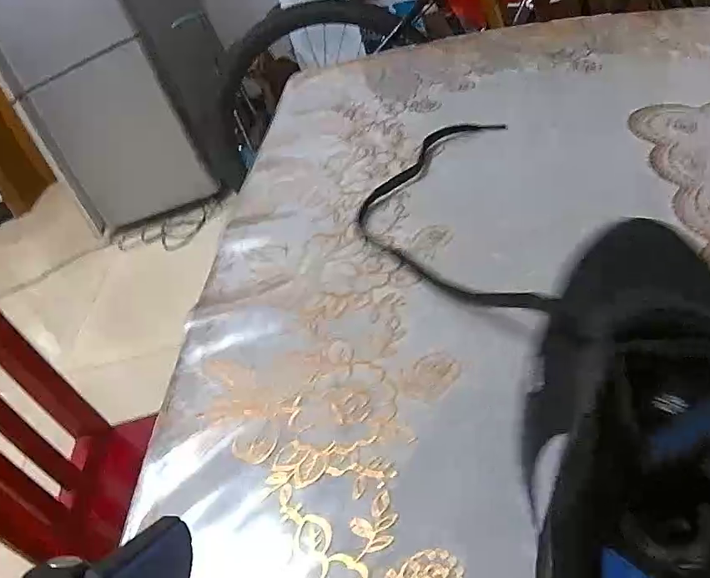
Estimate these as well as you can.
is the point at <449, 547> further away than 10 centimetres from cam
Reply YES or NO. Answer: YES.
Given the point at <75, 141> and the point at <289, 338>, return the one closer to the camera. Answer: The point at <289, 338>.
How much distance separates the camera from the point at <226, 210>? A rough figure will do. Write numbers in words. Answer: Two hundred twelve centimetres.
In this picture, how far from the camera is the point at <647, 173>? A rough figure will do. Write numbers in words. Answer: Thirty-nine centimetres.
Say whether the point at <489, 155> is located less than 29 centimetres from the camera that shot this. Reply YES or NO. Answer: NO.
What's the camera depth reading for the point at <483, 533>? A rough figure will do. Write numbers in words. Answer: Twenty-four centimetres.
